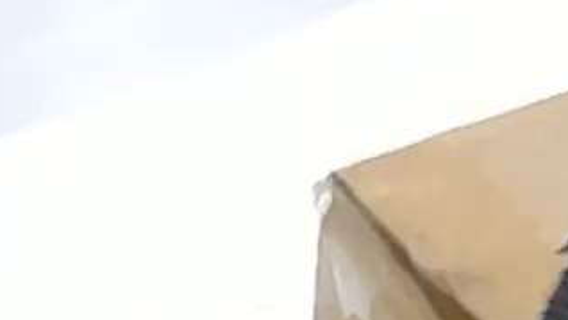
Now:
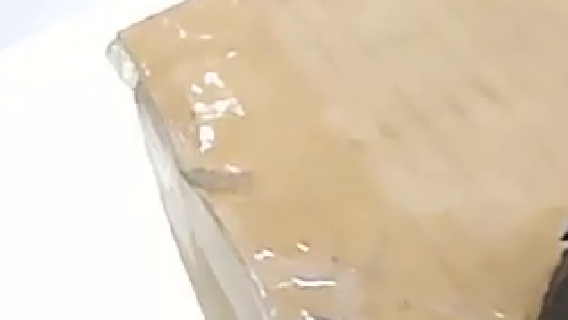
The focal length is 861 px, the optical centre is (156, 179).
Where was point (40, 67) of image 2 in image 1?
[109, 149]
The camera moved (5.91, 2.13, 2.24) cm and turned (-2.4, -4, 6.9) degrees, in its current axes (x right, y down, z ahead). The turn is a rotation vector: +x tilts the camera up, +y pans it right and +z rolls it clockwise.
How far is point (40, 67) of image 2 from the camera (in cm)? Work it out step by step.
Match in image 1: (109, 149)
Lens distortion: small
Corrected for the turn = (109, 149) rotated by (2.4, 4, -6.9) degrees = (164, 115)
Shift in x = 164 - 40 = 124 px
Pixels from centre = 164 - 156 = 8 px
Depth = (focal length · move right - pixels from centre · move ahead) / shift = (861 · 5.91 - 8 · 2.24) / 124 = (5088.51 - 17.92) / 124 = 5070.59 / 124 = 40.9 cm
